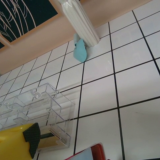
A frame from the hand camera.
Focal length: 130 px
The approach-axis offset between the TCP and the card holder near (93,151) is 0.086 m.
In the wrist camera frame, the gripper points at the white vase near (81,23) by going up.
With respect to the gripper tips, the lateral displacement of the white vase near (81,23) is 0.059 m to the left.
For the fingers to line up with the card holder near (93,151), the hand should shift 0.014 m to the left.
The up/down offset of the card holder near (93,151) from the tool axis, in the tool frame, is 0.146 m down.
